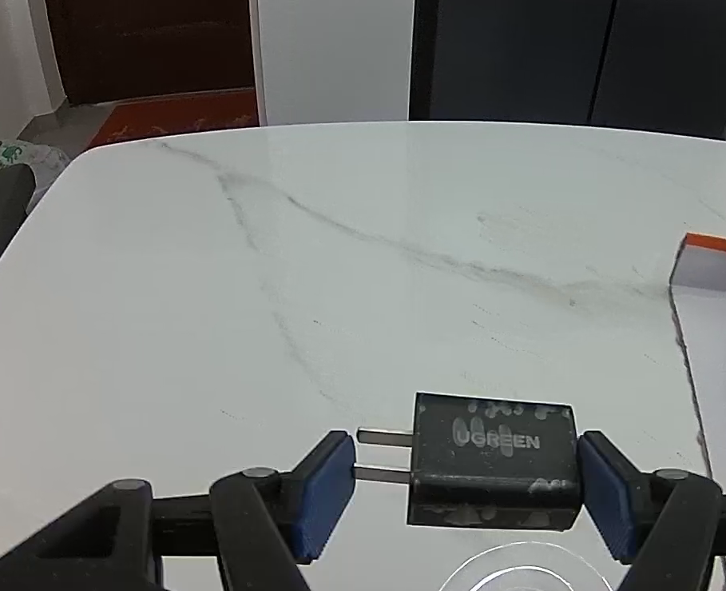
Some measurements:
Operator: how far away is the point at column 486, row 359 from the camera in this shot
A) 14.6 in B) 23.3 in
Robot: A) 14.6 in
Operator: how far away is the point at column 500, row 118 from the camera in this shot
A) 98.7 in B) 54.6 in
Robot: B) 54.6 in
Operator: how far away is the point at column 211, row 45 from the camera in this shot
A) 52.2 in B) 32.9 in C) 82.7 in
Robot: C) 82.7 in
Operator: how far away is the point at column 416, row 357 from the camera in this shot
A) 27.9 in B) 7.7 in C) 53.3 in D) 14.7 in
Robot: D) 14.7 in
